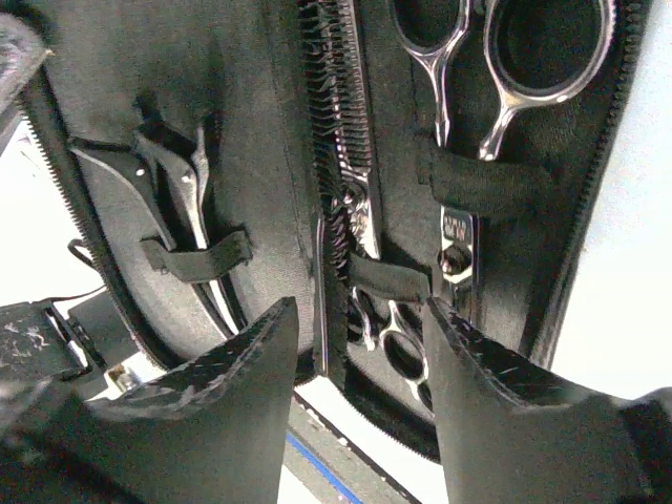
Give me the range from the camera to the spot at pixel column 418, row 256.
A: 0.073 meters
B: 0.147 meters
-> B
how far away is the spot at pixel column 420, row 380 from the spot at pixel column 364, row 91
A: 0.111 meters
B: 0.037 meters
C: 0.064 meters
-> A
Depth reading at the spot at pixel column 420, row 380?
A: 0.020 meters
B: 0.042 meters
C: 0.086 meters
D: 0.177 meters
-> D
